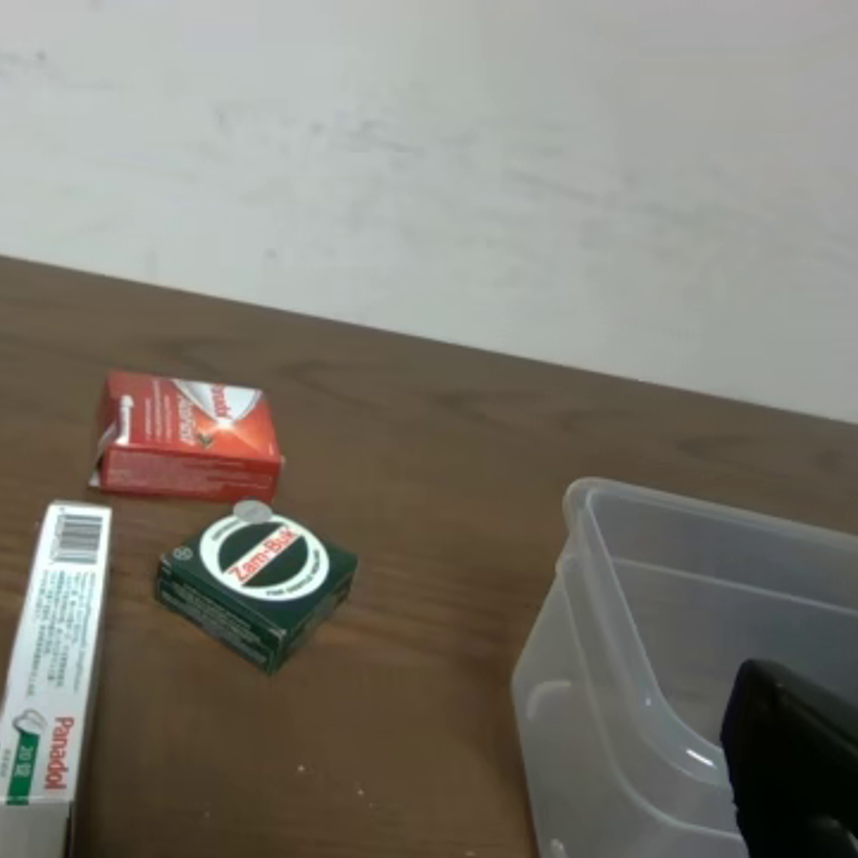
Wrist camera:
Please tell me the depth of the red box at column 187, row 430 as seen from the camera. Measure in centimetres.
38.7 centimetres
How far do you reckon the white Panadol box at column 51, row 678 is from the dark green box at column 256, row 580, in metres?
0.106 metres
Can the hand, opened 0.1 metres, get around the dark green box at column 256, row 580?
Yep
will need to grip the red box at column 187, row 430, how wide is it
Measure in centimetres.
8.6 centimetres
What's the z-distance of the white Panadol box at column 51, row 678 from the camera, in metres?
0.226 metres
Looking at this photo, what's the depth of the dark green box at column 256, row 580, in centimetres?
31.9 centimetres
